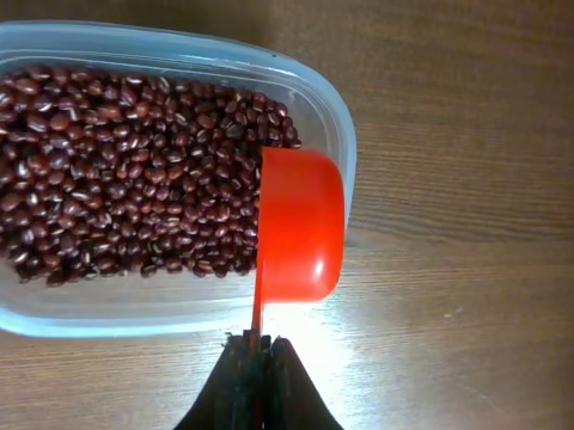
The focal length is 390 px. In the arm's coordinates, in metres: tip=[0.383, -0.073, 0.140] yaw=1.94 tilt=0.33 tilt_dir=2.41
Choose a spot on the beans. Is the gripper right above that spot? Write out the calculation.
Beans: at (114, 167)
Spot straight below the gripper: (205, 233)
Offset right in the image ~ -0.039 m
Offset up in the image ~ 0.032 m
Image right, in the arm's axes = (cos(yaw), sin(yaw)) = (cos(1.94), sin(1.94)) = (-0.361, 0.933)
Image up, in the arm's axes = (-sin(yaw), cos(yaw)) = (-0.933, -0.361)
Move = offset right * image right + offset up * image up = -0.039 * (-0.361, 0.933) + 0.032 * (-0.933, -0.361) = (-0.016, -0.048) m
Target = tip + move = (0.383, -0.073) + (-0.016, -0.048) = (0.367, -0.121) m
Distance to move = sqrt((-0.016)**2 + (-0.048)**2) = 0.051 m
Lined up (within 0.02 m)? 0.051 >= 0.02, so no
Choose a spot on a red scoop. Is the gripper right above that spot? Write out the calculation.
Red scoop: at (300, 227)
Spot straight below the gripper: (205, 233)
Offset right in the image ~ 0.012 m
Offset up in the image ~ 0.029 m
Image right, in the arm's axes = (cos(yaw), sin(yaw)) = (cos(1.94), sin(1.94)) = (-0.361, 0.933)
Image up, in the arm's axes = (-sin(yaw), cos(yaw)) = (-0.933, -0.361)
Move = offset right * image right + offset up * image up = 0.012 * (-0.361, 0.933) + 0.029 * (-0.933, -0.361) = (-0.031, 0.001) m
Target = tip + move = (0.383, -0.073) + (-0.031, 0.001) = (0.352, -0.072) m
Distance to move = sqrt((-0.031)**2 + 0.001**2) = 0.031 m
Lined up (within 0.02 m)? 0.031 >= 0.02, so no
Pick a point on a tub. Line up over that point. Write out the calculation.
Tub: at (126, 317)
Spot straight below the gripper: (205, 233)
Offset right in the image ~ -0.038 m
Offset up in the image ~ -0.027 m
Image right, in the arm's axes = (cos(yaw), sin(yaw)) = (cos(1.94), sin(1.94)) = (-0.361, 0.933)
Image up, in the arm's axes = (-sin(yaw), cos(yaw)) = (-0.933, -0.361)
Move = offset right * image right + offset up * image up = -0.038 * (-0.361, 0.933) + (-0.027) * (-0.933, -0.361) = (0.039, -0.026) m
Target = tip + move = (0.383, -0.073) + (0.039, -0.026) = (0.422, -0.099) m
Distance to move = sqrt(0.039**2 + (-0.026)**2) = 0.047 m
Lined up already (within 0.02 m)? 0.047 >= 0.02, so no
